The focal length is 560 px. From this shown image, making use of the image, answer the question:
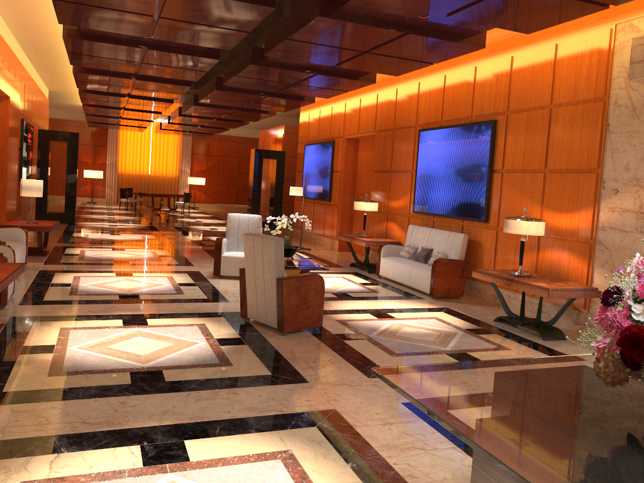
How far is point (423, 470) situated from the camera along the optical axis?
299 centimetres

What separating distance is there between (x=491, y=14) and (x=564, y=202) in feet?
8.15

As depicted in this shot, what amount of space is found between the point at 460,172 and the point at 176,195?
16456 mm

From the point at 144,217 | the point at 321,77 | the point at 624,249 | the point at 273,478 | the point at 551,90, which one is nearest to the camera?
the point at 273,478

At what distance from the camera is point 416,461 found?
3087 millimetres

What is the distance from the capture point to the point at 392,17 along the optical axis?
6.09 meters

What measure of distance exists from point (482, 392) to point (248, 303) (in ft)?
13.0

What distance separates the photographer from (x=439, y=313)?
697 centimetres

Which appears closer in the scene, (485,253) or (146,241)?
(485,253)

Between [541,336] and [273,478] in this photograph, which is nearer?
[273,478]

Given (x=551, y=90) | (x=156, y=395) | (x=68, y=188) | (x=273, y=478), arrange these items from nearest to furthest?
(x=273, y=478)
(x=156, y=395)
(x=551, y=90)
(x=68, y=188)

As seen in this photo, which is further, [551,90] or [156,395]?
[551,90]

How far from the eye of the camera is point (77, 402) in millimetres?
3577

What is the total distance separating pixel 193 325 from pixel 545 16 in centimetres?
463

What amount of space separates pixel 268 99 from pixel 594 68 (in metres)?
7.14

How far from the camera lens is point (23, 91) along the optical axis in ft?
42.8

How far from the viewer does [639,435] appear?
1817 millimetres

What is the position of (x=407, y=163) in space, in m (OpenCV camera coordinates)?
(1.55, -1.00, 10.09)

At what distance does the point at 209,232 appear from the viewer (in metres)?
15.5

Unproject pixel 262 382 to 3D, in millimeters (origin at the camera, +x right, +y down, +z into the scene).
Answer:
(-442, 1216, 4147)

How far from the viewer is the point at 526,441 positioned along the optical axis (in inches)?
67.4

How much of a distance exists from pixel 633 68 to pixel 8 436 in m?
6.02

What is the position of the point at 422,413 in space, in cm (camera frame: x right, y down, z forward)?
(68, 131, 377)
